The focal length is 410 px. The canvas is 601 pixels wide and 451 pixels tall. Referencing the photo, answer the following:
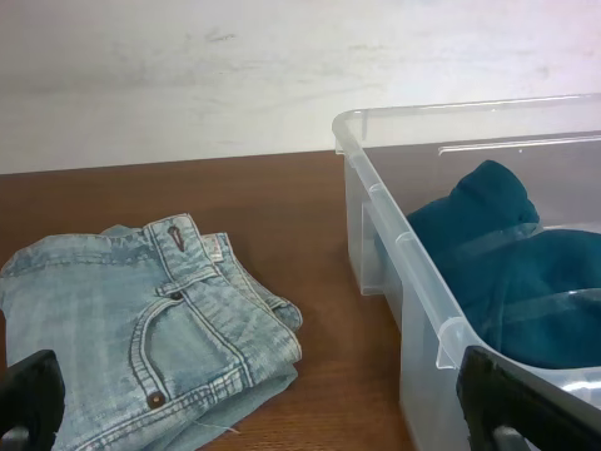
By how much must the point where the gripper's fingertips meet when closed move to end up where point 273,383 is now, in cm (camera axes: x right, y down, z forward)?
(-0.9, 7.1, 17.3)

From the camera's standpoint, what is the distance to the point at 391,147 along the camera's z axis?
1.199ft

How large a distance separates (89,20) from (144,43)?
0.072 metres

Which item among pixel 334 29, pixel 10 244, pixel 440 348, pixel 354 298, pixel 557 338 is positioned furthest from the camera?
pixel 334 29

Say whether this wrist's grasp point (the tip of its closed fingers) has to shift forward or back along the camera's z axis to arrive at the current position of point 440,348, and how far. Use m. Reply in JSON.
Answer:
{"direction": "forward", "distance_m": 0.055}

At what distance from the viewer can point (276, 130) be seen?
604 millimetres

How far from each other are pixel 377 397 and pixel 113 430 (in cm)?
16.8

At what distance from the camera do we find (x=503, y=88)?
61.0 centimetres

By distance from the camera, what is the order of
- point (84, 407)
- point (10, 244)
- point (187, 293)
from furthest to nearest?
point (10, 244)
point (187, 293)
point (84, 407)

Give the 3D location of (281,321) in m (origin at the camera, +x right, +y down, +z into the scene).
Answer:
(-0.013, 0.063, 0.268)

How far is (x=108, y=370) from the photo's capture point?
0.238 meters

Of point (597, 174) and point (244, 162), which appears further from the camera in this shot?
point (244, 162)

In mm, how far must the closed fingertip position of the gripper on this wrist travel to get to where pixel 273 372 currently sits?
161

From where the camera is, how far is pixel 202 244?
356mm

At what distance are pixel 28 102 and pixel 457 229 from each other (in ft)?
1.888

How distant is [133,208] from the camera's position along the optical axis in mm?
491

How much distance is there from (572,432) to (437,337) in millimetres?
90

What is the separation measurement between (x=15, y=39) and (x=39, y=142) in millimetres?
140

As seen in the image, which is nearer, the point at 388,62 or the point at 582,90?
the point at 388,62

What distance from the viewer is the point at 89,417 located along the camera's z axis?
204 millimetres

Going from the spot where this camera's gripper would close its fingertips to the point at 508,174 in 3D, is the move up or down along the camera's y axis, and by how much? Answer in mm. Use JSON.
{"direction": "up", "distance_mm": 74}

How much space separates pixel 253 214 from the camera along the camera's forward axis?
47.6 cm

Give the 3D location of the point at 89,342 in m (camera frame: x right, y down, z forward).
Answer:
(-0.145, 0.080, 0.266)

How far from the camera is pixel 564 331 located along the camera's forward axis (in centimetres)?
24.4

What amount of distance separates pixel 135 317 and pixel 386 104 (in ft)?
1.525

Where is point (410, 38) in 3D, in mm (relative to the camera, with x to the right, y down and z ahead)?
(145, -251, 558)
